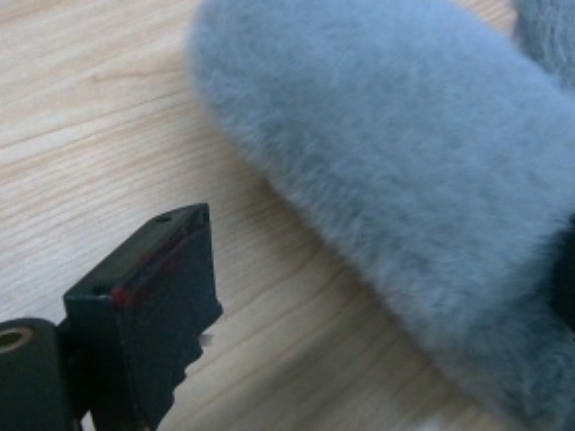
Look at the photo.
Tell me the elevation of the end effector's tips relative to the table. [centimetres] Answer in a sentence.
The tips are 3.5 cm up.
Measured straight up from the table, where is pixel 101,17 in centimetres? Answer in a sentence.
It's 0.0 cm up.
